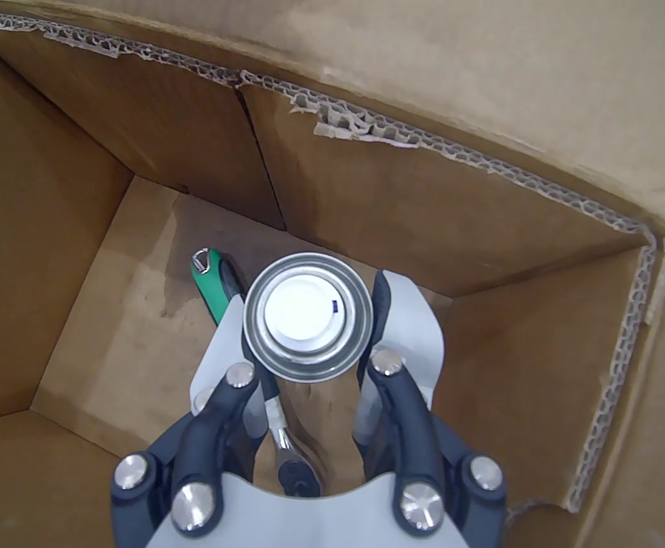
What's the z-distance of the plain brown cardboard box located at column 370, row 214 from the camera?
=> That's 6.2 inches.
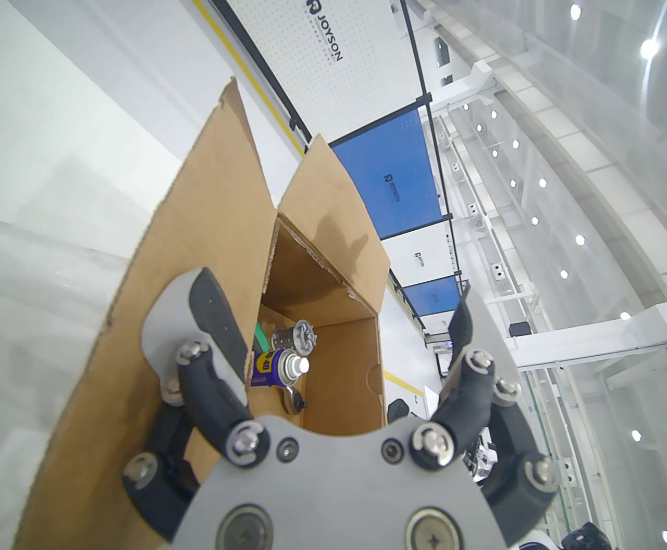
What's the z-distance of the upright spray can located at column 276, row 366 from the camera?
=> That's 11.0 inches.
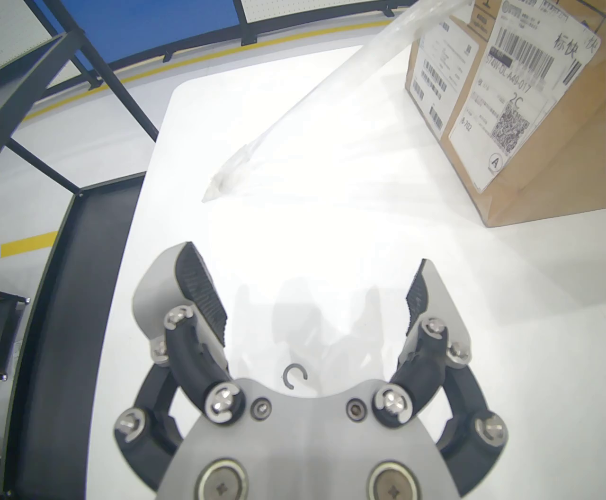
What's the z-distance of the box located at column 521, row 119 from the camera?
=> That's 5.6 inches.
